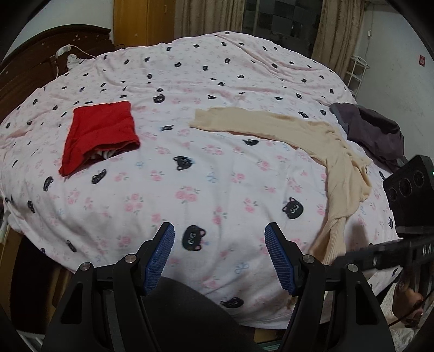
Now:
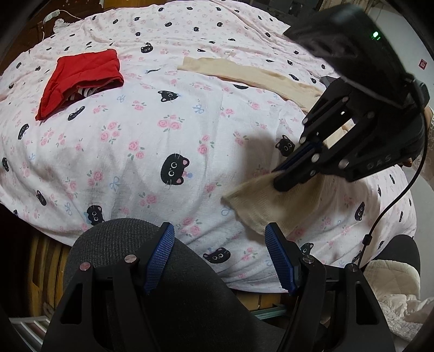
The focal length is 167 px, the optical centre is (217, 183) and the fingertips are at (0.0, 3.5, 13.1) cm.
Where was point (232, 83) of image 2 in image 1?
[243, 138]
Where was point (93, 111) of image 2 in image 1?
[115, 179]
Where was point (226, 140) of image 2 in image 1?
[237, 209]
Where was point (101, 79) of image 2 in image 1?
[118, 143]
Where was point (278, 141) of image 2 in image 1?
[285, 204]
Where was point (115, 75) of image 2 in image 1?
[131, 138]
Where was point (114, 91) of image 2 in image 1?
[132, 155]
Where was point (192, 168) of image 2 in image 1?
[208, 237]
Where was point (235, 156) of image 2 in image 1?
[245, 224]
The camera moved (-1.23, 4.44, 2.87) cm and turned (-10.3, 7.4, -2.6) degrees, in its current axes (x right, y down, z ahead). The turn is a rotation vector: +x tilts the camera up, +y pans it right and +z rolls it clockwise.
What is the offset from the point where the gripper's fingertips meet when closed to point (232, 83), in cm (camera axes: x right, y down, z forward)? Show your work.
In image 1: (243, 138)
Lens distortion: too large to triangulate
Estimated depth ≈ 27.0 cm
Right of the camera ≈ 2.8 cm
Down from the camera ≈ -18.7 cm
Offset = (right, down, depth) - fingertips = (2.8, -18.7, 27.0) - (0.0, 3.5, 13.1) = (2.8, -22.2, 13.9) cm
If I closed now, would that point be between the fingertips? no
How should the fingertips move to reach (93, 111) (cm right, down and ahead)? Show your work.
In image 1: (115, 179)
Lens distortion: too large to triangulate
Estimated depth ≈ 15.9 cm
Right of the camera ≈ -16.3 cm
Down from the camera ≈ -9.4 cm
Offset = (right, down, depth) - fingertips = (-16.3, -9.4, 15.9) - (0.0, 3.5, 13.1) = (-16.3, -12.9, 2.8) cm
If I closed now, would that point be between the fingertips? no
